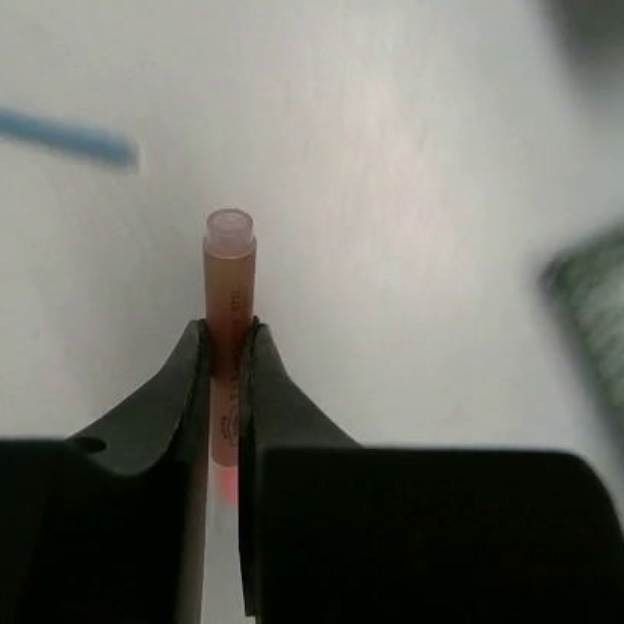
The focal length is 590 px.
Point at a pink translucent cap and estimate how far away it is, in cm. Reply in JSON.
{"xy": [228, 224], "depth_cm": 12.8}
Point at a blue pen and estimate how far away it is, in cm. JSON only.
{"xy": [108, 147], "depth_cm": 27.8}
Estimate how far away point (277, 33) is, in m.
0.27
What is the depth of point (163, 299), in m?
0.28
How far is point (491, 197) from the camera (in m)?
0.27
